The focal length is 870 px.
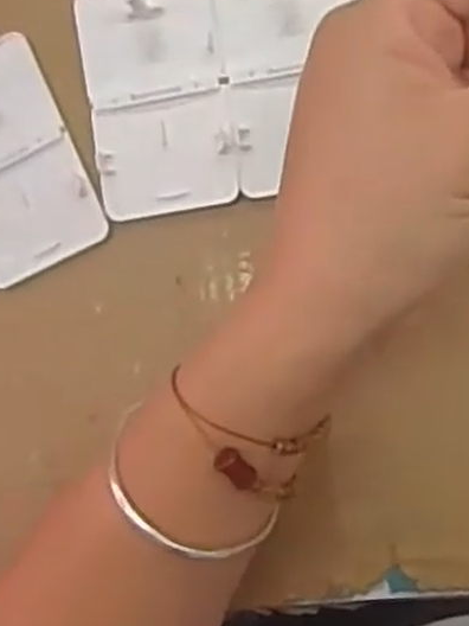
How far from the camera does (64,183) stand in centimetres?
34.6

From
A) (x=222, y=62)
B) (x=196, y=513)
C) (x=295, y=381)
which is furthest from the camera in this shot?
(x=222, y=62)

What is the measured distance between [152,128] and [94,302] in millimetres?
70

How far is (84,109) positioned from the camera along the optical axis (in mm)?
347

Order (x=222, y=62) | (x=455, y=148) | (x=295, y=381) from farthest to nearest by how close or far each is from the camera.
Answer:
(x=222, y=62), (x=295, y=381), (x=455, y=148)

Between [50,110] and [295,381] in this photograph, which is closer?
[295,381]

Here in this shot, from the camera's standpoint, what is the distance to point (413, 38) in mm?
219

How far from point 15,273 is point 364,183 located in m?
0.174

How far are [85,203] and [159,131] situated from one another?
39 millimetres

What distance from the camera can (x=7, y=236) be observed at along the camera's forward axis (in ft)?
1.156

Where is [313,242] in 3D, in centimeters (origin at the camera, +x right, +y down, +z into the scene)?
(2.1, -1.8, 23.0)

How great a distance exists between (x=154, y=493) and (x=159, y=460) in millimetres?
10

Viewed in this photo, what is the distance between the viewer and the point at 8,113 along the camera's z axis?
0.355m

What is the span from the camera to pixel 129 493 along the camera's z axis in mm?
263

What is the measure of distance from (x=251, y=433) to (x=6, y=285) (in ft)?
0.477

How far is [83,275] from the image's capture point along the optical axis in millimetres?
349

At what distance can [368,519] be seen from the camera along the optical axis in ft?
1.059

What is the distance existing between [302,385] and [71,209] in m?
0.144

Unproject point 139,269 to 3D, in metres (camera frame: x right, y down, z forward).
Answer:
(-0.036, -0.016, 0.344)

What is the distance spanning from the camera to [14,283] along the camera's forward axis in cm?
35.0

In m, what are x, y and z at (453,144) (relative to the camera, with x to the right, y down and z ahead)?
(0.054, -0.041, 0.215)

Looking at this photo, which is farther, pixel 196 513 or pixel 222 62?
pixel 222 62

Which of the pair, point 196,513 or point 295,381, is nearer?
point 295,381
